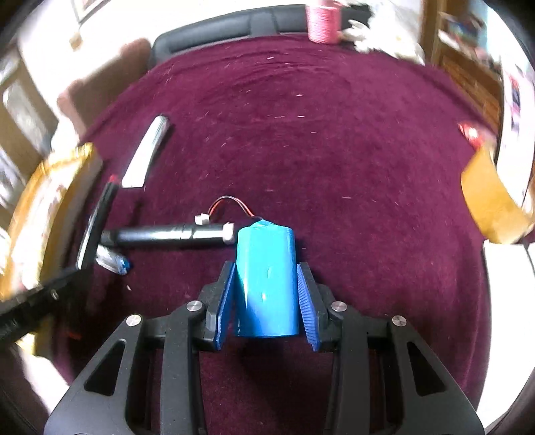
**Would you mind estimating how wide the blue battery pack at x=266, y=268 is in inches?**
1.3 inches

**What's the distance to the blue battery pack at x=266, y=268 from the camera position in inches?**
4.3 inches

